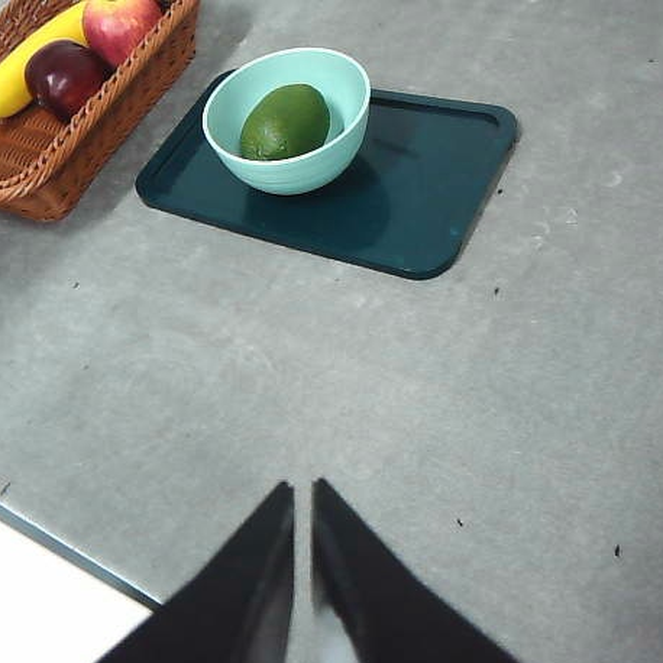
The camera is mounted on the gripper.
estimated width of the bowl (millimetres):
112
estimated depth of the counter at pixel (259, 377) (millimetres):
412
the counter to the bowl at pixel (304, 172) straight line (millimetres):
140
depth at the bowl (millimetres):
435
